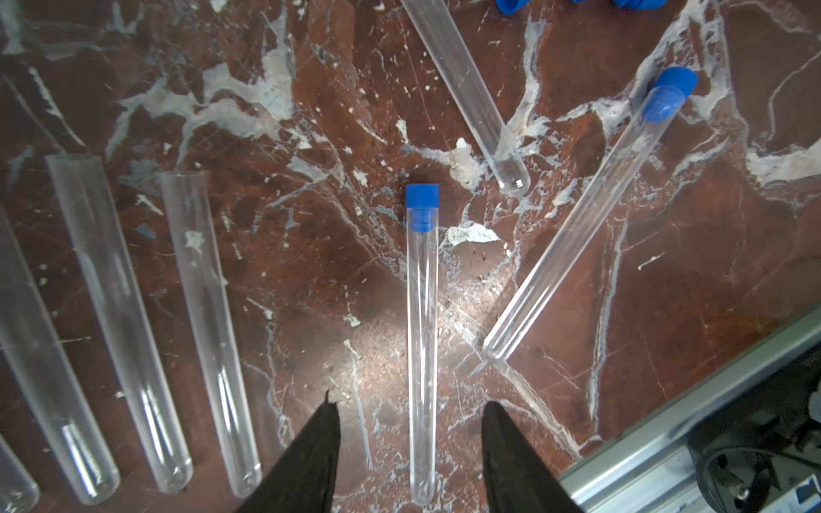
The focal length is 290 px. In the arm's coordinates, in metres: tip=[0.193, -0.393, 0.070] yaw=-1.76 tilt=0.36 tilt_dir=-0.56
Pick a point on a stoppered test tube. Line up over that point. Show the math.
Stoppered test tube: pixel (420, 311)
Going straight down, the gripper lands at: (394, 342)
Gap right in the image ~ 0.013 m
Gap up in the image ~ 0.015 m
Image right, in the arm's axes = (cos(yaw), sin(yaw)) = (cos(-1.76), sin(-1.76)) = (-0.188, -0.982)
Image up, in the arm's axes = (-sin(yaw), cos(yaw)) = (0.982, -0.188)
Move = gap right * image right + gap up * image up = 0.013 * (-0.188, -0.982) + 0.015 * (0.982, -0.188) = (0.012, -0.016) m
Target = tip + move = (0.193, -0.393) + (0.012, -0.016) = (0.205, -0.409) m
Distance to move = sqrt(0.012**2 + (-0.016)**2) = 0.02000 m
Lined up before the move (within 0.02 m)? 0.02000 >= 0.02, so no
